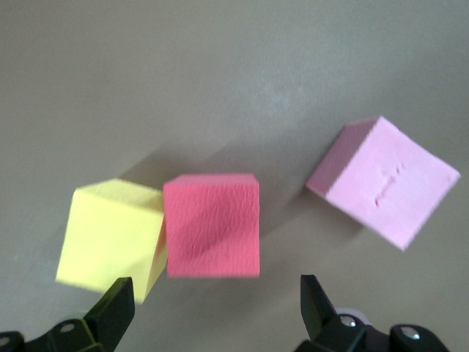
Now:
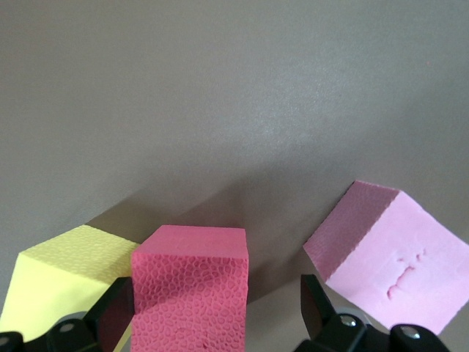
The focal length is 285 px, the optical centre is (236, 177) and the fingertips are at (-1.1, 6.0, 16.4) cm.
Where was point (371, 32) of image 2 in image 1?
out of view
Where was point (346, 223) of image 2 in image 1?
[339, 154]
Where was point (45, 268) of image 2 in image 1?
[98, 200]
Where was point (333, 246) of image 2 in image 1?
[330, 172]
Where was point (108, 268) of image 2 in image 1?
[146, 203]
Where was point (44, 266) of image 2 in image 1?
[96, 198]
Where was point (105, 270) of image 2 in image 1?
[144, 204]
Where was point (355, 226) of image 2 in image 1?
[347, 153]
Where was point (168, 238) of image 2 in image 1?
[192, 176]
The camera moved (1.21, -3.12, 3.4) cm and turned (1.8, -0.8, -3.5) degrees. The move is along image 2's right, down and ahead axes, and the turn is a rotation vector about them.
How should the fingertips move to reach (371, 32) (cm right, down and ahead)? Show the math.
Same point in image 1: out of view, so can't triangulate
Depth ≈ 18.8 cm
Right of the camera ≈ 9.0 cm
Down from the camera ≈ -9.7 cm
Offset = (right, down, depth) − fingertips = (9.0, -9.7, 18.8) − (-1.1, 6.0, 16.4) = (10.1, -15.7, 2.4) cm
Would closing now pinch that exact spot? no
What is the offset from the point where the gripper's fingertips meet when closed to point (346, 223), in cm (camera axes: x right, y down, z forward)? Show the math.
Same point in image 1: (339, 154)
Lens distortion: small
Without the rotation = (339, 154) rotated by (-1.8, 0.8, 3.5) degrees = (344, 169)
Parallax in y = 169 − 223 = -54 px
Pixels from centre = 169 − 177 = -8 px
Depth = (focal length × move down − pixels from centre × move ahead) ÷ parallax = (285 × (-3.12) − (-8) × 3.4) ÷ (-54) = (-889.2 − (-27.2)) ÷ (-54) = -862 ÷ (-54) = 16.0 cm
Right of the camera = (x − centre x) × depth ÷ focal length = (346 − 236) × 16.0 ÷ 285 = 6.2 cm
Down from the camera = (y − centre y) × depth ÷ focal length = (223 − 177) × 16.0 ÷ 285 = 2.6 cm
Offset = (right, down, depth) − fingertips = (6.2, 2.6, 16.0) − (-1.1, 6.0, 16.4) = (7.3, -3.4, -0.4) cm
Would closing now pinch that exact spot? no
